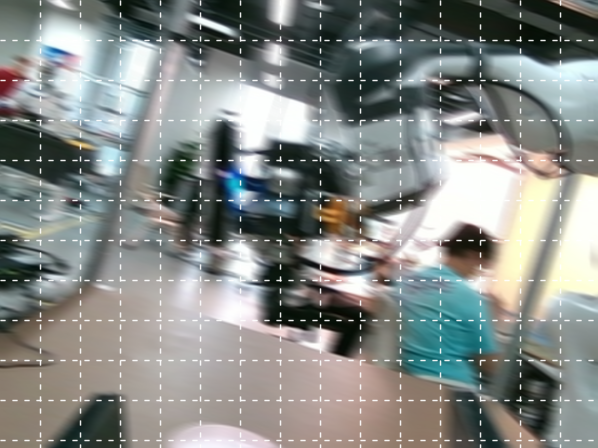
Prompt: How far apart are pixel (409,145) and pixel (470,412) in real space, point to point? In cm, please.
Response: 46.4 cm

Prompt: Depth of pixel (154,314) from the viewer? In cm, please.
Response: 140.6 cm

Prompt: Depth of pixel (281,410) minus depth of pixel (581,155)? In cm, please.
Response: 37.4 cm

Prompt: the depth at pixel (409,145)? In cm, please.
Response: 57.4 cm

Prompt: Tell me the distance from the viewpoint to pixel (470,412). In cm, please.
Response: 13.5 cm

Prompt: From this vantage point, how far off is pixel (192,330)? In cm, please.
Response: 139.0 cm

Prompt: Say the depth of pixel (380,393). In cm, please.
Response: 135.4 cm

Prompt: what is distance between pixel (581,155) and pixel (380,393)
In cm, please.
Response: 84.4 cm

